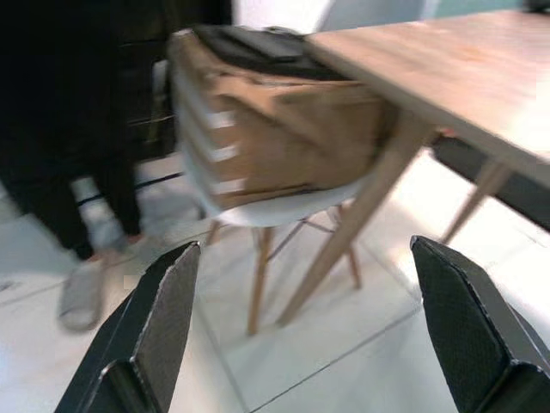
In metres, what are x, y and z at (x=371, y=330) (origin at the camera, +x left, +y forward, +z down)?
(-0.257, 0.979, 0.343)

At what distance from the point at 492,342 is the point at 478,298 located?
0.42 inches

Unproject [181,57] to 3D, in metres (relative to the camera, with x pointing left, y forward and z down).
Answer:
(0.179, 0.661, -0.276)

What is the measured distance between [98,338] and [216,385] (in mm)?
911

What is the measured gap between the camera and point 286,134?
1.987 feet

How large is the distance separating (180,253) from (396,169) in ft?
1.66

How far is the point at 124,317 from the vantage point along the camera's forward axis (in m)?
0.07

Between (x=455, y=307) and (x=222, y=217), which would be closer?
(x=455, y=307)

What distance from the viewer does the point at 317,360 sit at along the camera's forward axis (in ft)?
3.02

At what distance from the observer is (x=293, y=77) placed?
2.005ft

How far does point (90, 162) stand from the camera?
2.867ft

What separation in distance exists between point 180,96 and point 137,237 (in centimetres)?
55.5

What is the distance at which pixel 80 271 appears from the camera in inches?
39.80

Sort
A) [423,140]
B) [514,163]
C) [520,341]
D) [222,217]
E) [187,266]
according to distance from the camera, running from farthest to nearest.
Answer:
[222,217] > [423,140] > [514,163] > [187,266] > [520,341]

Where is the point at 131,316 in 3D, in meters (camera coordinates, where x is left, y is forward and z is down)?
(0.030, 0.074, 0.023)

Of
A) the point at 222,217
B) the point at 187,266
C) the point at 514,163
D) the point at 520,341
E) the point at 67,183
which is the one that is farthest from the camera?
the point at 67,183

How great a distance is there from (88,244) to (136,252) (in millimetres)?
149

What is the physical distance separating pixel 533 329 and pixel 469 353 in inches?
0.52

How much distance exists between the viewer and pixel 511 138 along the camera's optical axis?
304 millimetres

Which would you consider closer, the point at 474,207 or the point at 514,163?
the point at 514,163

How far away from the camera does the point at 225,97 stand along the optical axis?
0.53 m

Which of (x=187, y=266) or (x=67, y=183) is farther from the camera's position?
(x=67, y=183)

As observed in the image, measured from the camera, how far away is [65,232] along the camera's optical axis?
917 millimetres
